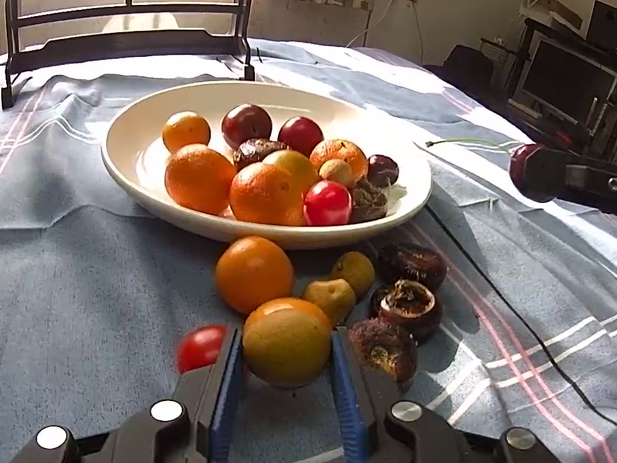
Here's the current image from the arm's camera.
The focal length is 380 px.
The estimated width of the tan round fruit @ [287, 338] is 2.7 cm.
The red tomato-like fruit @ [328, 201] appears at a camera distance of 22.3 cm.
